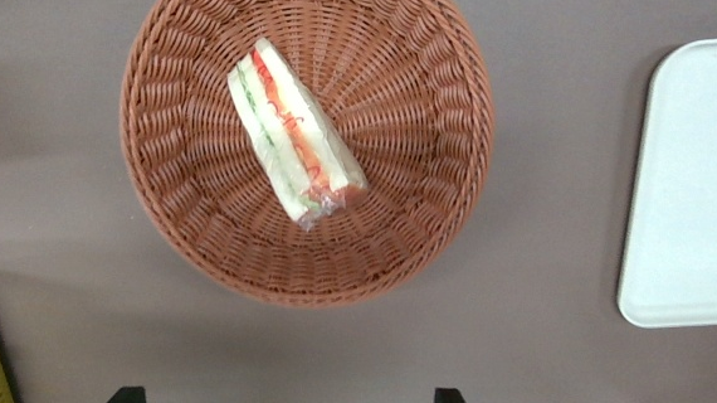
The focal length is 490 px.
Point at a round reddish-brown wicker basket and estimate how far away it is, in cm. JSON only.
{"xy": [176, 181], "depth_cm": 42.6}
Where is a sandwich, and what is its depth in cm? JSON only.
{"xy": [293, 136], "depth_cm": 33.8}
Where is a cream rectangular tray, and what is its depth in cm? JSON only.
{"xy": [679, 181], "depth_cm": 43.8}
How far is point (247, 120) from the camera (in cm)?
36.5
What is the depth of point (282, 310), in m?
0.502
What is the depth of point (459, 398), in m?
0.137
